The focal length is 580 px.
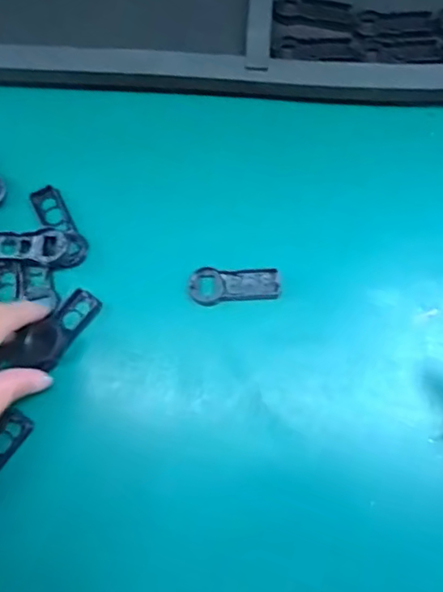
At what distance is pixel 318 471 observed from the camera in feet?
1.085

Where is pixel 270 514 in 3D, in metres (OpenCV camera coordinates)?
(0.028, 0.119, 0.332)

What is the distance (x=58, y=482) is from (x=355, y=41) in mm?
329

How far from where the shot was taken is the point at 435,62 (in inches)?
14.15

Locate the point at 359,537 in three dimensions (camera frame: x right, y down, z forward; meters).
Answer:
(0.076, 0.130, 0.323)

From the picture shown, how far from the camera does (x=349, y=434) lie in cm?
33.2

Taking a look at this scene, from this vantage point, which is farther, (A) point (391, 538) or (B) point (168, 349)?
(B) point (168, 349)

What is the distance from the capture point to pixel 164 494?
0.342 metres

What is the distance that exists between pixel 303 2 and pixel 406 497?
0.321 m

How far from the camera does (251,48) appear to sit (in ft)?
1.220

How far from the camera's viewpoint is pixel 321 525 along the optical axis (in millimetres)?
326

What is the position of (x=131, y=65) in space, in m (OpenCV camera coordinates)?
(-0.058, -0.152, 0.377)

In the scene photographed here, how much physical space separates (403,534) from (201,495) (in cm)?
11.3

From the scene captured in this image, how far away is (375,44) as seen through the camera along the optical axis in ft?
1.222

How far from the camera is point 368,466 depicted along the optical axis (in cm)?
32.8

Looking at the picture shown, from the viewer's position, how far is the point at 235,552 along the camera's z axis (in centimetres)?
33.1

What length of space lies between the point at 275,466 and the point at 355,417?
53 mm

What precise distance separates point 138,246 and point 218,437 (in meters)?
0.136

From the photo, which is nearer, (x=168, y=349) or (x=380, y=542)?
(x=380, y=542)

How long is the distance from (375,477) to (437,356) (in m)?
0.078
